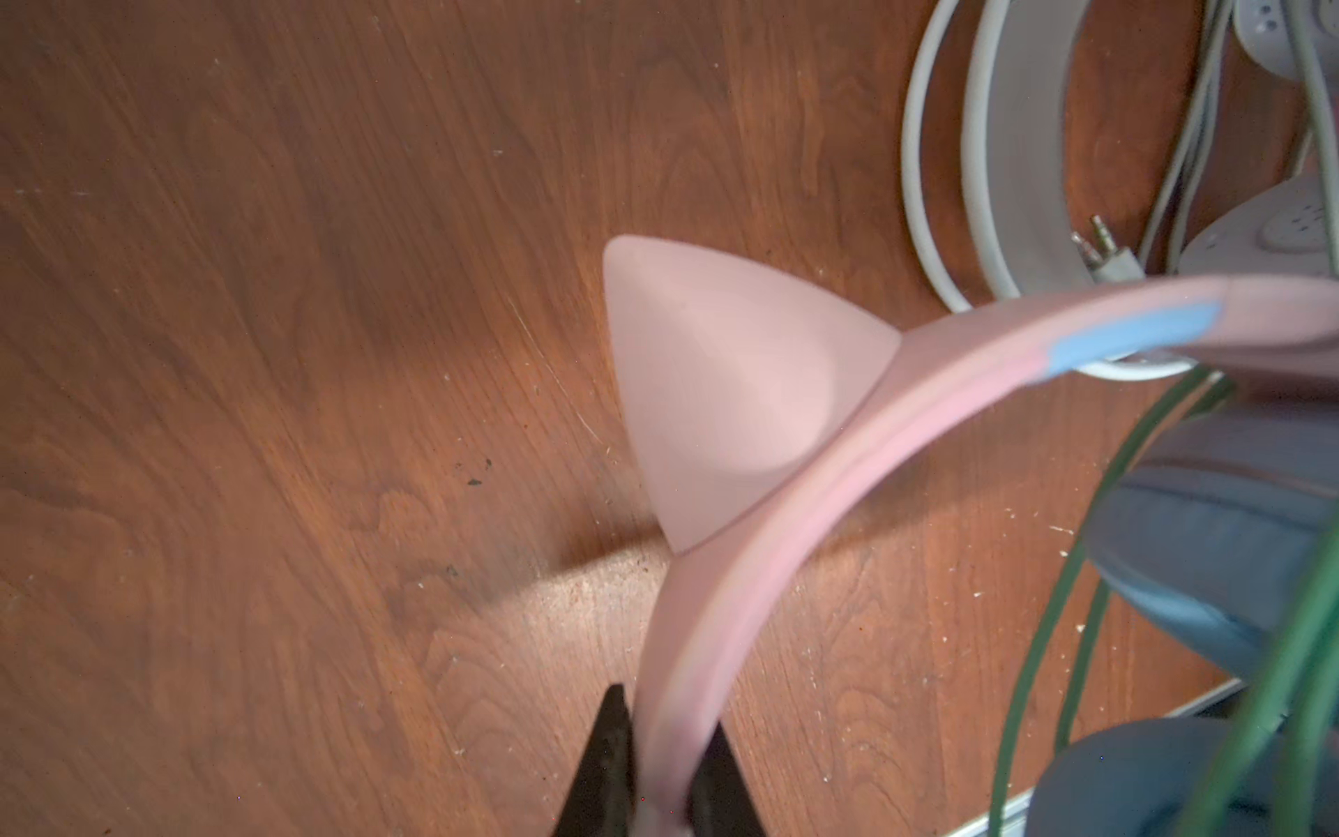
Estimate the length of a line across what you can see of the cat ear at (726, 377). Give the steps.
Real span: about 4.6 cm
Endpoints: (605, 249), (805, 461)
Apparent span = sqrt((805 - 605)^2 + (461 - 249)^2) = 291 px
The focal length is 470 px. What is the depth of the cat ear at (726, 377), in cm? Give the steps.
Depth = focal length * real span / apparent span = 470 * 4.6 / 291 = 7.4 cm
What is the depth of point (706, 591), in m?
0.07
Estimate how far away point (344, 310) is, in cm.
15.1
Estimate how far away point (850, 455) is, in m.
0.06
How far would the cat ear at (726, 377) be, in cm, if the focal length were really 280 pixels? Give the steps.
Depth = focal length * real span / apparent span = 280 * 4.6 / 291 = 4.4 cm
